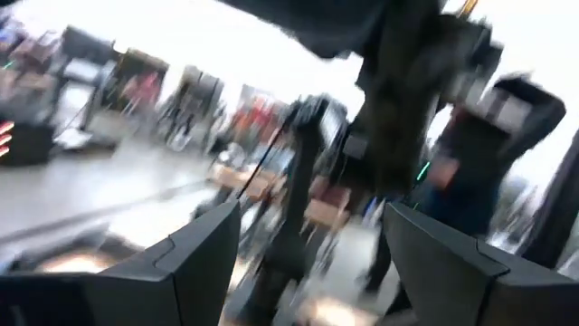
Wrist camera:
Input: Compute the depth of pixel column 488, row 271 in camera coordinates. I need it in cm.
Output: Roughly 6 centimeters from the viewpoint.
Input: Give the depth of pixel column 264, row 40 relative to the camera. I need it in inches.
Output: Roughly 153 inches.
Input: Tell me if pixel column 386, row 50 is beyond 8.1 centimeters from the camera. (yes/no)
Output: Yes.
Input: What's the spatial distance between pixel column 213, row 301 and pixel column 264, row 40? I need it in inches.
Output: Roughly 165 inches in a straight line.
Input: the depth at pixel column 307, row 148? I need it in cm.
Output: The camera is 41 centimeters from pixel column 307, row 148.
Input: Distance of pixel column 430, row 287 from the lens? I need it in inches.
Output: Depth: 3 inches.
